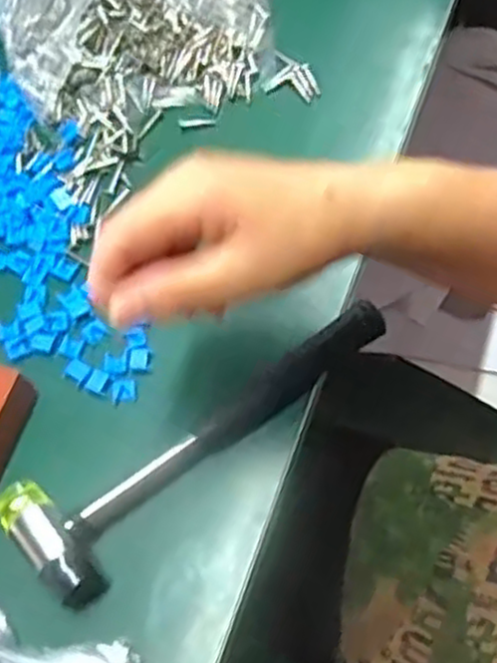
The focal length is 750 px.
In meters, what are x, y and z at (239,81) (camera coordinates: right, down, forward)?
(-0.005, -0.177, 0.563)

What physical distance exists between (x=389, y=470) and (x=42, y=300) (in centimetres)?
28.4

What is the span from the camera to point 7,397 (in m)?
0.439

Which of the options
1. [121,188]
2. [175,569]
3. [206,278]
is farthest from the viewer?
[121,188]

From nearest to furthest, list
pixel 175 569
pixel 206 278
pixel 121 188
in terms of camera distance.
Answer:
pixel 206 278, pixel 175 569, pixel 121 188

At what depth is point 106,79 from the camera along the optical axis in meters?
0.577

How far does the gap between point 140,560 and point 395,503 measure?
21.6 centimetres

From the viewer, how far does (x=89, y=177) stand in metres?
0.535

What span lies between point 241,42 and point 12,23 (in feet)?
0.580

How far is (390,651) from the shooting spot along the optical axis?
19.47 inches

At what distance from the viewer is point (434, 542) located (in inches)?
20.64

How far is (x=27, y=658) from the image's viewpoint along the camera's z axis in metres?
0.374

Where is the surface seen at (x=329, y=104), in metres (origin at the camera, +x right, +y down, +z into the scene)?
(0.059, -0.159, 0.552)

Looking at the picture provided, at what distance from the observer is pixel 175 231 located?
1.108ft

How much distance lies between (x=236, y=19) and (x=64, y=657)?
17.92 inches

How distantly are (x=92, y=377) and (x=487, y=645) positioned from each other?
279 millimetres

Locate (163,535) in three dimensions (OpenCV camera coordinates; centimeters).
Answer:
(-4.8, 11.7, 41.7)

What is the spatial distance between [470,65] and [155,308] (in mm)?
942

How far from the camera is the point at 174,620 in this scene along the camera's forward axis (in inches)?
15.30

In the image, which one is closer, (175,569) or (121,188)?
(175,569)

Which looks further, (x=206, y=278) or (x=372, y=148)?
(x=372, y=148)

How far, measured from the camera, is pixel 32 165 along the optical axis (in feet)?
1.797

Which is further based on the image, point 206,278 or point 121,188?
point 121,188
